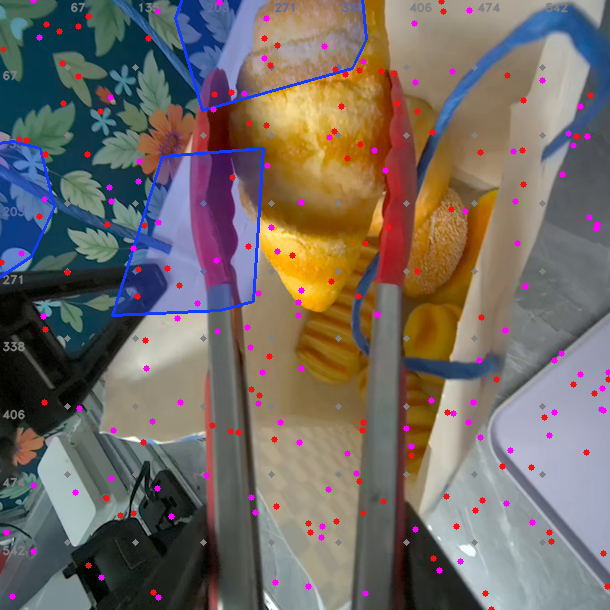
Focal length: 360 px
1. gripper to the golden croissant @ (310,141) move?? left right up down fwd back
0.4 cm to the right, 8.1 cm up, 6.2 cm forward
